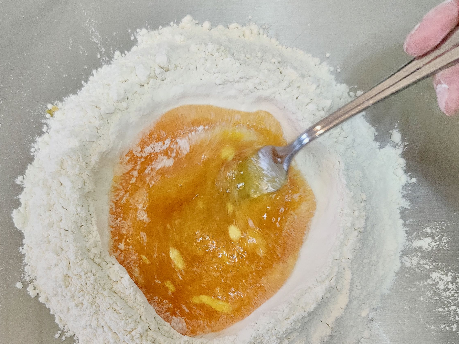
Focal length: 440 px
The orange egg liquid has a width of 0.140 m.
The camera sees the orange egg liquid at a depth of 0.305 m.
